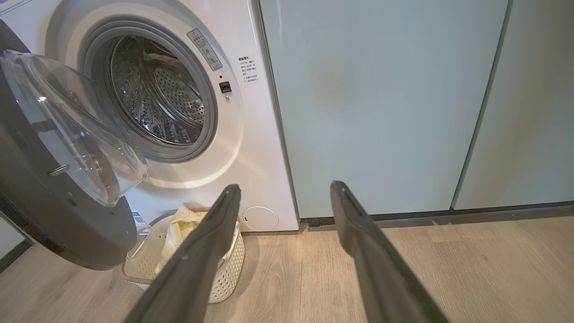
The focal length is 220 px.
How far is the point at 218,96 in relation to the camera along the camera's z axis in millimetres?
493

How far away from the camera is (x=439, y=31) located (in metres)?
0.375

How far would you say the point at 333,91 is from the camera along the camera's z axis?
44.9cm

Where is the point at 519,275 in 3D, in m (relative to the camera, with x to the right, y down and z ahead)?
(0.572, 0.284, 0.505)

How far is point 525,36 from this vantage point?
1.191 feet

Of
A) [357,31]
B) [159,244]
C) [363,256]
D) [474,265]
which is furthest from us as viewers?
[159,244]

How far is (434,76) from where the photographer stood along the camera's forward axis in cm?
41.7

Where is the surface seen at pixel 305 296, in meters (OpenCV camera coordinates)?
(0.048, 0.348, 0.556)

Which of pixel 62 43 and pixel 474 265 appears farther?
pixel 474 265

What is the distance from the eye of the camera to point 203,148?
57.9cm

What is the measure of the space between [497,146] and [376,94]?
0.318m

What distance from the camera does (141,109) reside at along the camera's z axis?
626 mm

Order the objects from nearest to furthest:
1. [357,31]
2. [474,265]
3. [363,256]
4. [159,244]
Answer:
[363,256], [357,31], [474,265], [159,244]

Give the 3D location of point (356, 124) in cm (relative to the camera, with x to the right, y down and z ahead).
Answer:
(15.4, -8.0, 48.5)

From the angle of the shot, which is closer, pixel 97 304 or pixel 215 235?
pixel 215 235

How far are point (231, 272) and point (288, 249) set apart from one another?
19.7 cm

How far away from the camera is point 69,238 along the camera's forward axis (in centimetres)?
25.3

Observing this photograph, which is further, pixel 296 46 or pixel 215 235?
pixel 296 46

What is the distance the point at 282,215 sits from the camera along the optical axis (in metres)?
0.671

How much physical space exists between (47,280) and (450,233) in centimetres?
139.4

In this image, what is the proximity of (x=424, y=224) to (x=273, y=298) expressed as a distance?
0.510 metres

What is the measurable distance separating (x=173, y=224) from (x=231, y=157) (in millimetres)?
239

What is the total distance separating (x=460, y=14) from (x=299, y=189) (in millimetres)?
489
